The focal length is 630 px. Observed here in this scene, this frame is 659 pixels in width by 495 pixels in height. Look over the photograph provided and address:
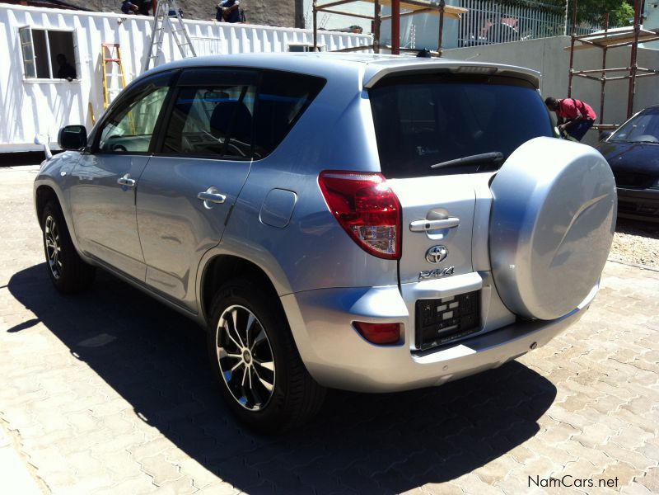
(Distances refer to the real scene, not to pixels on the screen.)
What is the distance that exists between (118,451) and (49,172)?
9.40ft

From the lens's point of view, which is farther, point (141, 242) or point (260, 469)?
point (141, 242)

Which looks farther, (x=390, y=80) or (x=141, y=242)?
(x=141, y=242)

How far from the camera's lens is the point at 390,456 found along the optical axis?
3.07 m

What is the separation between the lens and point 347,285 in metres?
2.64

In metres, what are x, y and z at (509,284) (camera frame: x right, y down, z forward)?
(0.82, 0.17, 2.88)

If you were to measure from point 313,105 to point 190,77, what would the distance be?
3.92 ft

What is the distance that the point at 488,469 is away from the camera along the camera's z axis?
2.98 meters

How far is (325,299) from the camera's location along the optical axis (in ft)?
8.79

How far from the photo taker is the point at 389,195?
2.64 meters

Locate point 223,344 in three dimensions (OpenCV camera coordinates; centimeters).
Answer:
(-56, 51, 333)

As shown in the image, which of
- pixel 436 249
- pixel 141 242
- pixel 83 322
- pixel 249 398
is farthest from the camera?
pixel 83 322

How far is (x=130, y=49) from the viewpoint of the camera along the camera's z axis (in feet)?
46.6

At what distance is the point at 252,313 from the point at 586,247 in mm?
1664

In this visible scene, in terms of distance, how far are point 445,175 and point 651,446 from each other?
5.80 ft

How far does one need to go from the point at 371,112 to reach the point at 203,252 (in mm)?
1183

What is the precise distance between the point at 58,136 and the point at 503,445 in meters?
3.88

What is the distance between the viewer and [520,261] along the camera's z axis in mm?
2809

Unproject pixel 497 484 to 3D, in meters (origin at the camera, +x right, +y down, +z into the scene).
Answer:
(0.76, 1.08, 2.86)

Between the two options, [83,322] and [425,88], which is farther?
[83,322]

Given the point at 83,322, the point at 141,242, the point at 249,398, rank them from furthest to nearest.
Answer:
the point at 83,322 > the point at 141,242 > the point at 249,398

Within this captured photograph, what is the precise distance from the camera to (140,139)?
410 centimetres

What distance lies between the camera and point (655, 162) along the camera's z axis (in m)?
7.95
